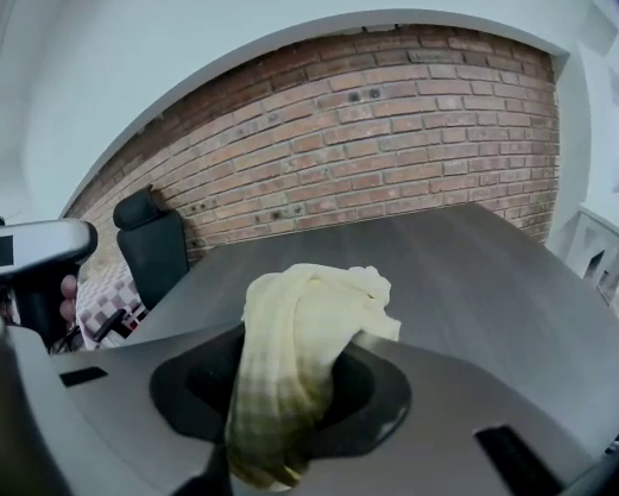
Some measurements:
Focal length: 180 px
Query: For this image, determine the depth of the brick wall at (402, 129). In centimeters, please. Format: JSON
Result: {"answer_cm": 50.1}
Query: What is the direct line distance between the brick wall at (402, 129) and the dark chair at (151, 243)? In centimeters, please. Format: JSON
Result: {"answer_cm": 115.0}
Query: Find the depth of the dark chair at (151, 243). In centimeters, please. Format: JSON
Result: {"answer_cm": 67.0}
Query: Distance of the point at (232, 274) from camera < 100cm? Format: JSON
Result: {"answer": true}
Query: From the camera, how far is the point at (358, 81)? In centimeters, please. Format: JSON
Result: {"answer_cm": 43.5}
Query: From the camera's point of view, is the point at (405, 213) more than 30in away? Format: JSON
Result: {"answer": false}
